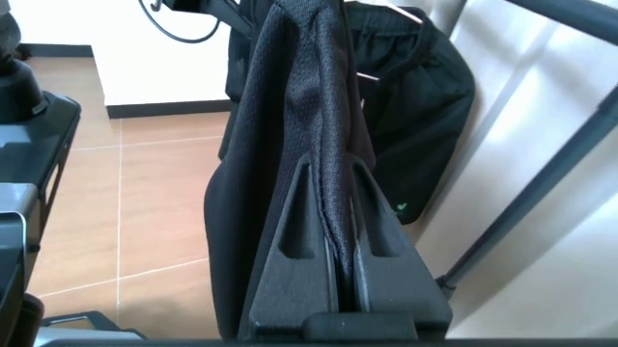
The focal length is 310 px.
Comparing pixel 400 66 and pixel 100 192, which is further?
pixel 100 192

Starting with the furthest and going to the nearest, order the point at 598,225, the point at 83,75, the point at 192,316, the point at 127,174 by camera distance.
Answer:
the point at 83,75, the point at 127,174, the point at 192,316, the point at 598,225

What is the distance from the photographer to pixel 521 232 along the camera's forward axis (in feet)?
1.77

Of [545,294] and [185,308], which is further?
[185,308]

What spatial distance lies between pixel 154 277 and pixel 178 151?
2.207 ft

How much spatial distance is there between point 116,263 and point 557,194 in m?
1.27

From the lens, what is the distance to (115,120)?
1639 millimetres

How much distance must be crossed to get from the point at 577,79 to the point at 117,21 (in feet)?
5.75

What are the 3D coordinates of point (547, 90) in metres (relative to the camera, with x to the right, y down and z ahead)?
(0.358, -0.117, 0.455)

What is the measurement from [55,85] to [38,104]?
65.75 inches

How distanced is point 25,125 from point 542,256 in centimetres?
84.5

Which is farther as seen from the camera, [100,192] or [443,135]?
[100,192]

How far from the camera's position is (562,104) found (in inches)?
17.46

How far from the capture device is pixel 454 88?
0.53 metres

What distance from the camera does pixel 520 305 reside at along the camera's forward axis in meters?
0.58

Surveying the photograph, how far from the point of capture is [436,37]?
500mm

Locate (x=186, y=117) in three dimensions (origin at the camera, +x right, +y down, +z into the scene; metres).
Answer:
(-0.673, -0.299, 1.768)

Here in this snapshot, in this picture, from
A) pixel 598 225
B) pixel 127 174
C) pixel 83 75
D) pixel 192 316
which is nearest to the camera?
pixel 598 225

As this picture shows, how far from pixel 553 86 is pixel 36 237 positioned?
73.7 centimetres

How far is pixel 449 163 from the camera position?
2.115 feet

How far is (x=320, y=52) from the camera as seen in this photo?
11.6 centimetres

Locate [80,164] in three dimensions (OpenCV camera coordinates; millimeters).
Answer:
(-1012, -23, 1391)

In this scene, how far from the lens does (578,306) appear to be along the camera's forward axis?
495 millimetres
